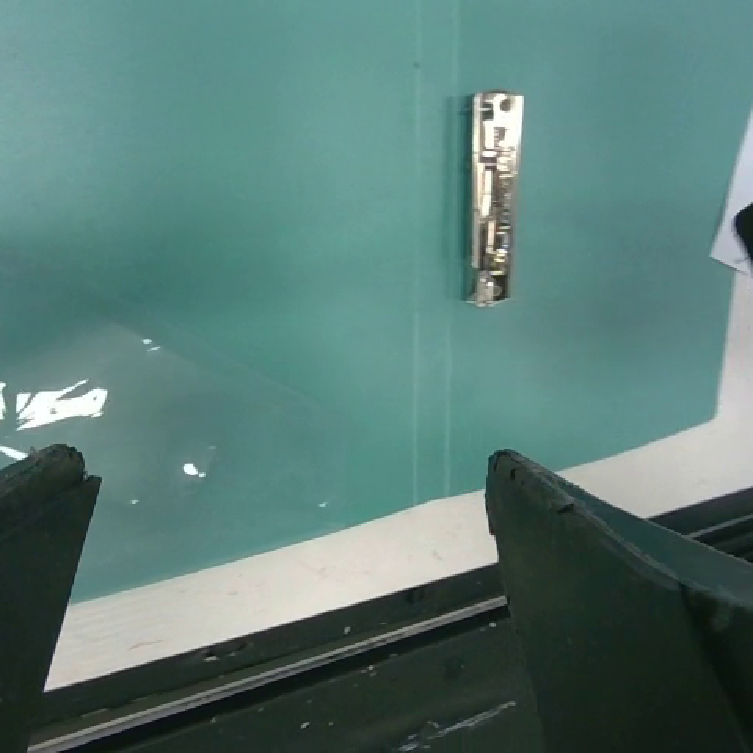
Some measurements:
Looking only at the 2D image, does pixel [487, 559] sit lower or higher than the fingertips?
lower
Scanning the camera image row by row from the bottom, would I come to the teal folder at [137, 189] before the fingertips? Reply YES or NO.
NO
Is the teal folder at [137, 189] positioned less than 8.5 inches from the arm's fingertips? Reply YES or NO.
YES
